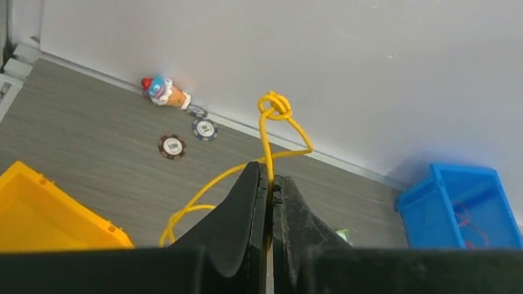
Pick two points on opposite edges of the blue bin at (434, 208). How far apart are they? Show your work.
Real size ≈ 18.6 cm
Opposite edges: (396, 206), (508, 206)
Size in the image = 508 - 396 = 112 px
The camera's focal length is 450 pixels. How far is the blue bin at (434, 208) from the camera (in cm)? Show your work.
Distance = focal length * real size / size in the image = 450 * 18.6 / 112 = 74.7 cm
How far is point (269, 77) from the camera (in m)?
0.660
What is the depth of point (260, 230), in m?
0.093
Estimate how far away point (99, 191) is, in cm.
57.7
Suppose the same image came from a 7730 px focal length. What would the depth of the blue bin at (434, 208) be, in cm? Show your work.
Distance = focal length * real size / size in the image = 7730 * 18.6 / 112 = 1283.7 cm
